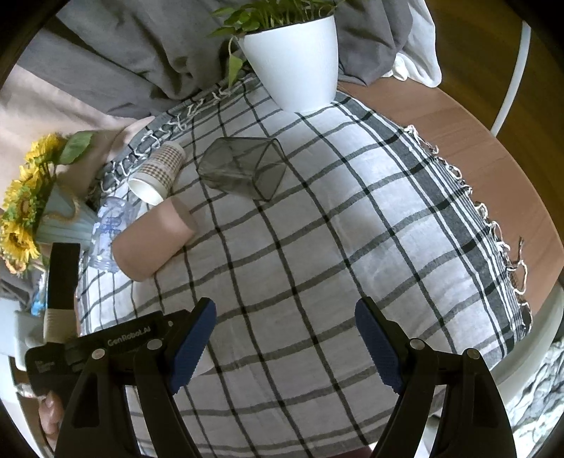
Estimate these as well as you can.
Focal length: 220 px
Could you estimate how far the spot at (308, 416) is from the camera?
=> 16.2 centimeters.
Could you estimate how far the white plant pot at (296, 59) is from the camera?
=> 20.4 centimeters.
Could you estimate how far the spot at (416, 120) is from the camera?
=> 25.2 centimeters.
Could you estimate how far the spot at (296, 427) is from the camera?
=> 16.0 centimeters.
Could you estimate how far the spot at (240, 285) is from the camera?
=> 23.0 centimeters.
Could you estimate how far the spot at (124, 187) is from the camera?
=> 38.1 centimeters.
